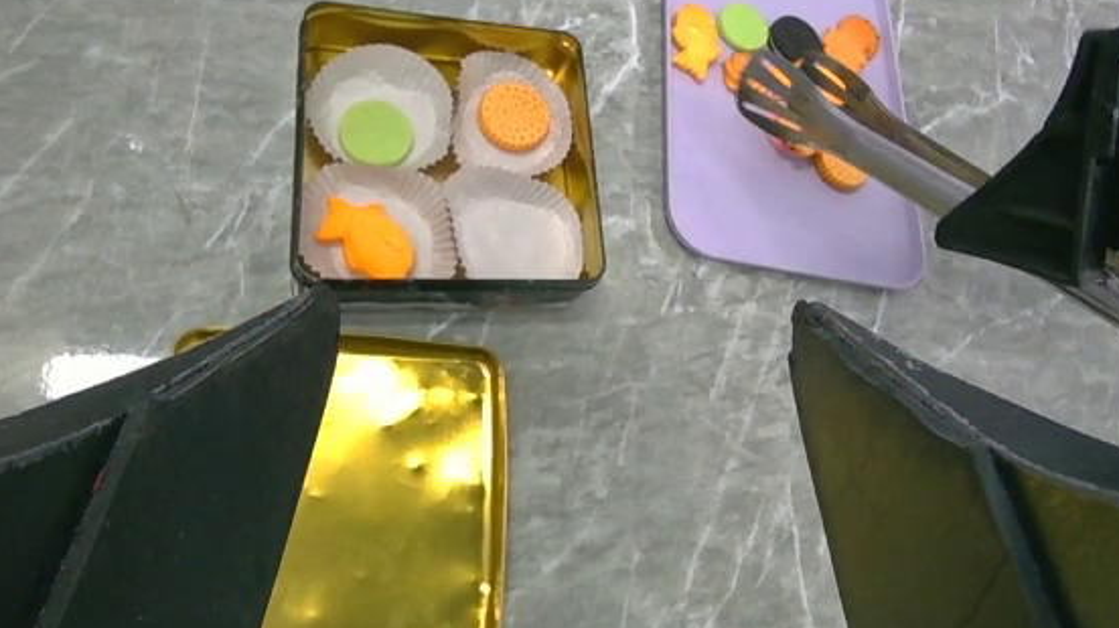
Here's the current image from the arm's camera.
If I poke the lime green cookie at 378,134 on its left side, will it slide toward the centre of the photo? Yes
Someone directly in front of the camera, looking back at it, wants to face the lime green cookie at 378,134. Should they turn right or left? Right
Would the gold tin at 333,27 slide through a gap that the orange cookie at 511,108 only barely fits through? No
Looking at a transparency of this image from the side where it reads correctly, is the gold tin at 333,27 to the left or right? Left
